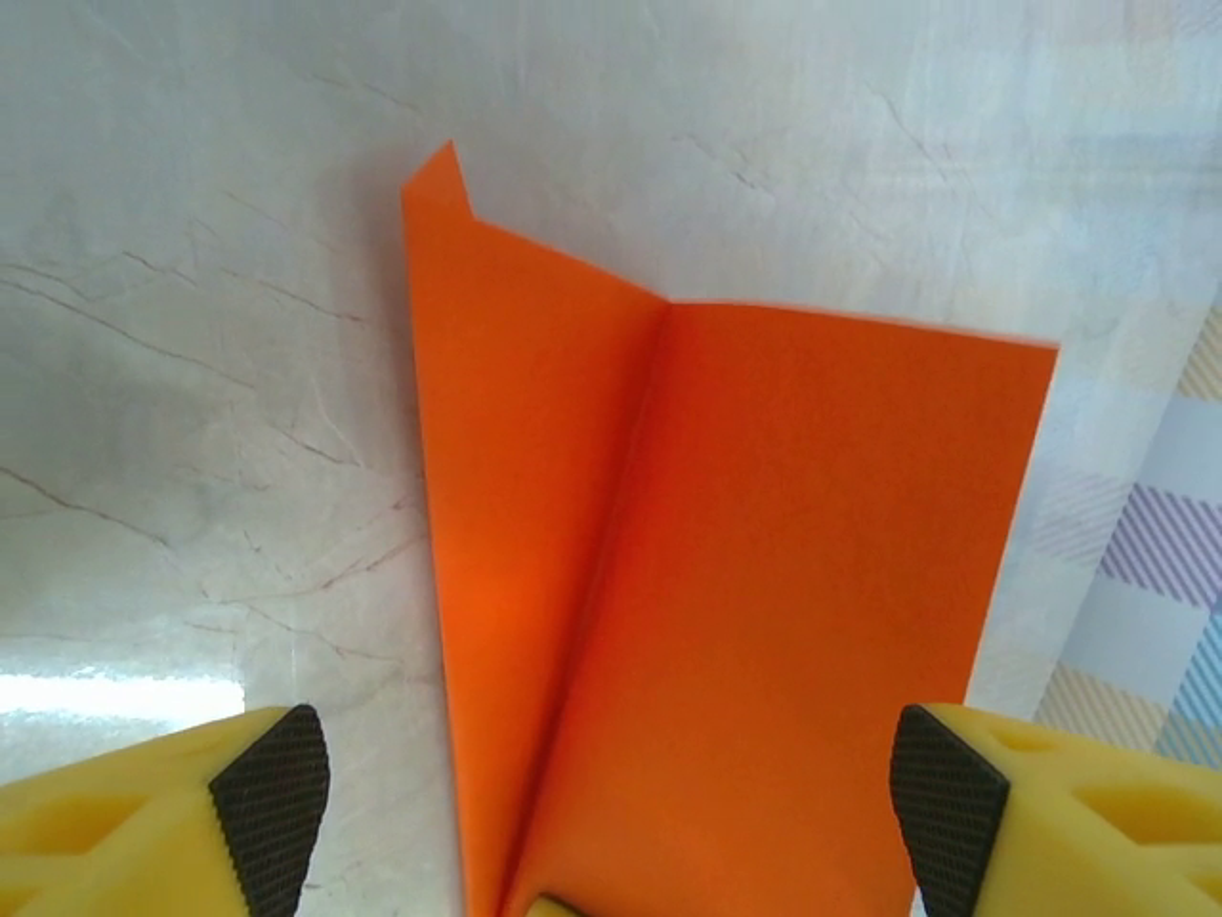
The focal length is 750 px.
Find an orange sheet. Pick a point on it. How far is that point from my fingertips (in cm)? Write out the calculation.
Where the fingertips would meet: at (606, 744), depth ≈ 9.3 cm
Orange sheet: at (718, 520), depth ≈ 16.4 cm
Forward = object depth - fingertip depth = 16.4 - 9.3 = 7.1 cm
Right of the fingertips ≈ 2.5 cm
Down from the fingertips ≈ -2.2 cm
Distance = sqrt(forward^2 + right^2 + down^2) = sqrt(7.1^2 + 2.5^2 + (-2.2)^2) = 7.8 cm
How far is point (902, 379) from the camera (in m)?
0.146
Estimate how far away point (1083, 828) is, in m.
0.062
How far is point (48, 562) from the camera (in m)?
0.103
